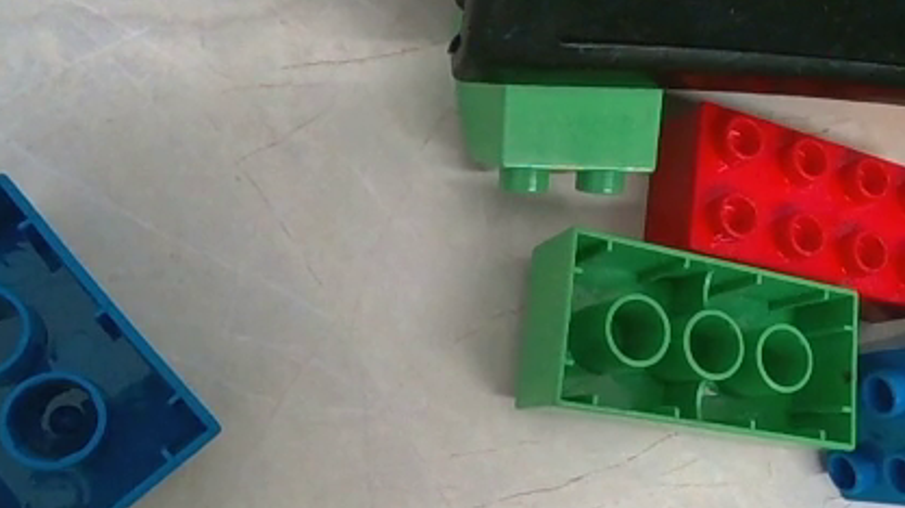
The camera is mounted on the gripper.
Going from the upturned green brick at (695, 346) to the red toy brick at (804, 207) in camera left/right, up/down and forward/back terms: 2.4 cm right, 2.7 cm up and 1.0 cm forward.
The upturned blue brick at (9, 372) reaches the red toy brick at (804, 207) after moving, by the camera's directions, 12.9 cm right, 2.6 cm up and 5.7 cm forward.
